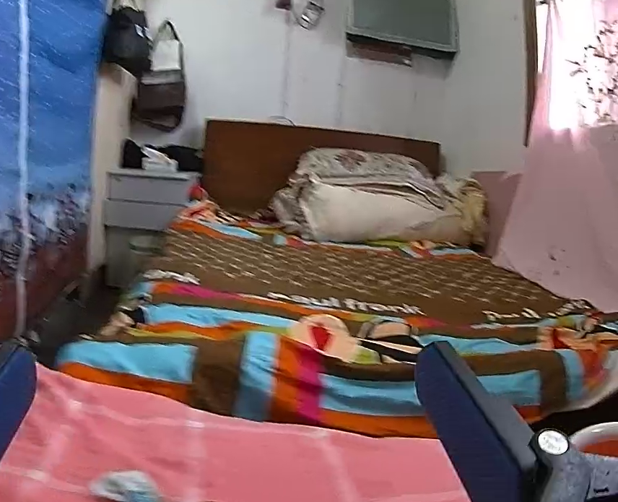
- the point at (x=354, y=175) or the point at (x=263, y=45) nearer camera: The point at (x=354, y=175).
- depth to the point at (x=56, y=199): 1.25 meters.
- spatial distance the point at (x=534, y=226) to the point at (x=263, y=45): 1.80 meters.
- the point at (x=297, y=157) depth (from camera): 2.44 meters.
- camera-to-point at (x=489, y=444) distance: 0.08 meters.
